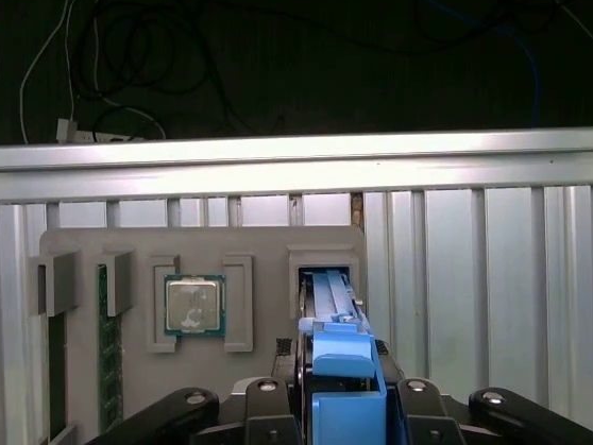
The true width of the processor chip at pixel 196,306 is 3.5 cm.
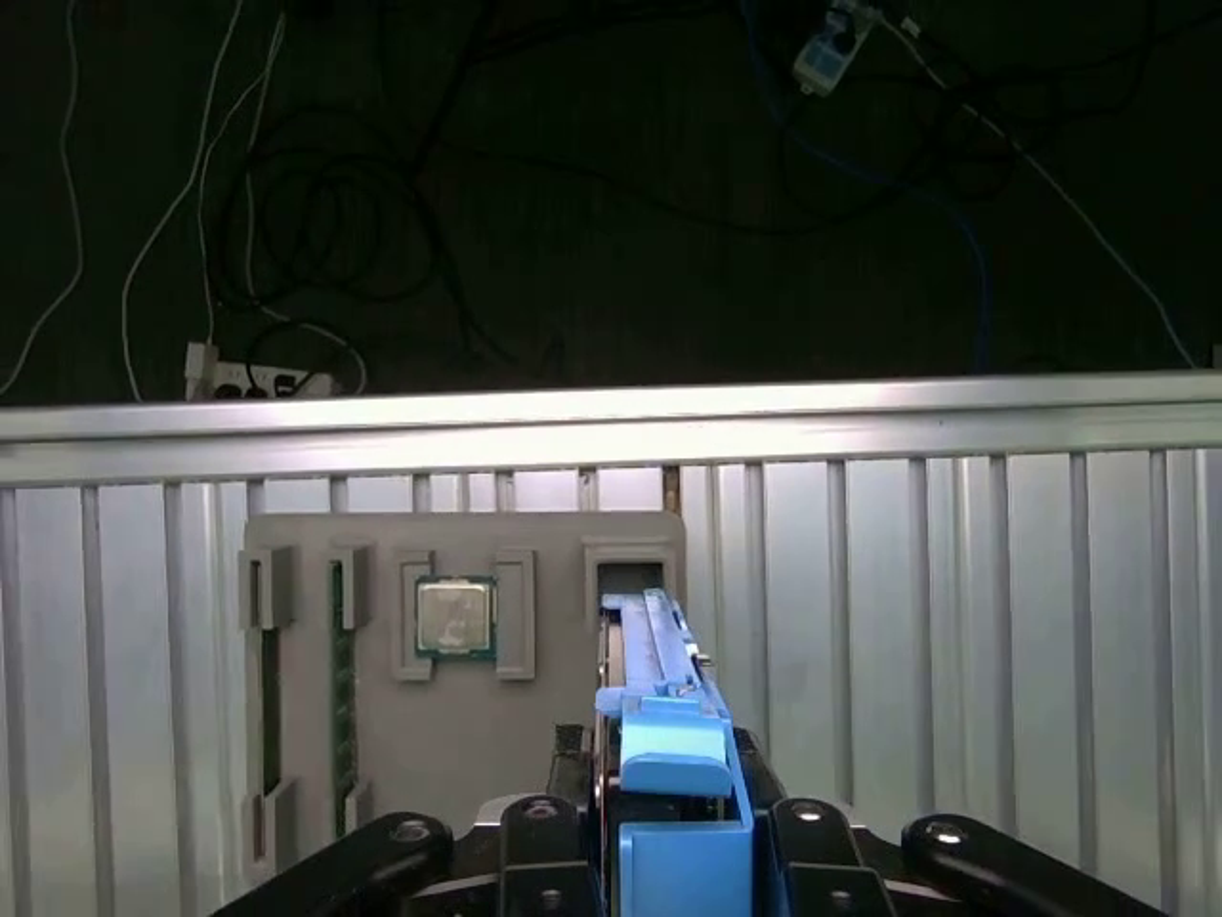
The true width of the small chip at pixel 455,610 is 3.5 cm.
